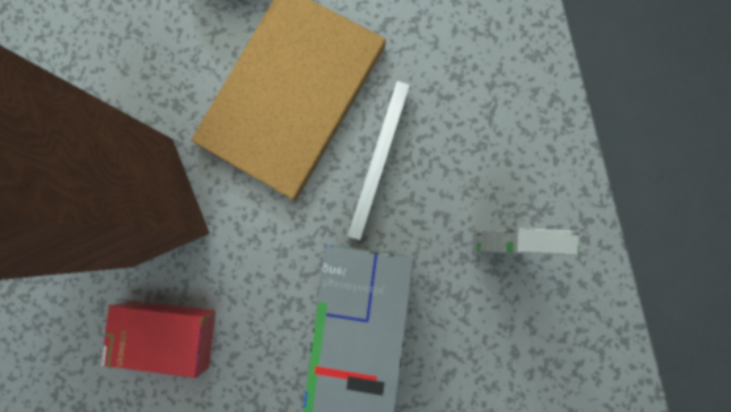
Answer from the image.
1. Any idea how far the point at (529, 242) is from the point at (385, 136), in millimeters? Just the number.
123
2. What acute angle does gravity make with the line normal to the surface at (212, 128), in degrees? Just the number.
0
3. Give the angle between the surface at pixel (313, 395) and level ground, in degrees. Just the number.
0
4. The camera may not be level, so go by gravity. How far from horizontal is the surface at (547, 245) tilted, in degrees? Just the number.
1
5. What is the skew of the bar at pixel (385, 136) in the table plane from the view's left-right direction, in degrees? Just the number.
72
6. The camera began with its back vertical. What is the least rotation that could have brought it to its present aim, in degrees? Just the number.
85
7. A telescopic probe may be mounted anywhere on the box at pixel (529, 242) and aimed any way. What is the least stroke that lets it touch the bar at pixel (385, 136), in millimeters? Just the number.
71
